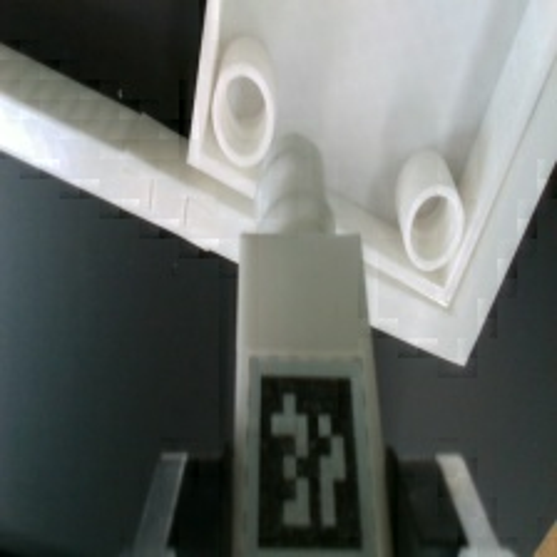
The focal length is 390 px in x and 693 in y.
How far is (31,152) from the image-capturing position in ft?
0.724

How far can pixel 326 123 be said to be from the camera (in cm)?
23.7

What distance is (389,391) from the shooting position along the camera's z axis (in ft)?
1.014

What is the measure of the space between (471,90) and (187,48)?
16.4cm

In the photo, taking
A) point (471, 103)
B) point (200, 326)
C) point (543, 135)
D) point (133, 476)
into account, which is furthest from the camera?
point (133, 476)

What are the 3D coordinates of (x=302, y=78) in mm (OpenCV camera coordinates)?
(11, -64, 229)

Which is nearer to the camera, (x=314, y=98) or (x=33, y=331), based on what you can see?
(x=314, y=98)

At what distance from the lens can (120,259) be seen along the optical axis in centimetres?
27.7

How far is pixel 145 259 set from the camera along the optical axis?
276 mm

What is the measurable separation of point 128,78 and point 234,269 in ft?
0.316

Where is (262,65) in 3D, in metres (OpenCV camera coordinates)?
(-0.011, -0.064, 0.213)

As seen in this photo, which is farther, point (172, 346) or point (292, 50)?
point (172, 346)

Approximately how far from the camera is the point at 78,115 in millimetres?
222

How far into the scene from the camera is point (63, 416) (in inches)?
13.02

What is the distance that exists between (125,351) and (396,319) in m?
0.202

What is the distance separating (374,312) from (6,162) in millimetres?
242

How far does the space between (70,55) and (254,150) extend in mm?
114

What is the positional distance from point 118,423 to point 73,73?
6.70 inches

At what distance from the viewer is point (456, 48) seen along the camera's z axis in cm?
22.1

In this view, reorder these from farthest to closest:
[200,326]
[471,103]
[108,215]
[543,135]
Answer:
[200,326], [108,215], [471,103], [543,135]

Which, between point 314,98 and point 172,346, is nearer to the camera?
point 314,98

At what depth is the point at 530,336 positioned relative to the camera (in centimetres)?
28.8

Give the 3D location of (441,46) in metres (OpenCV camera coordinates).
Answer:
(0.089, -0.072, 0.220)
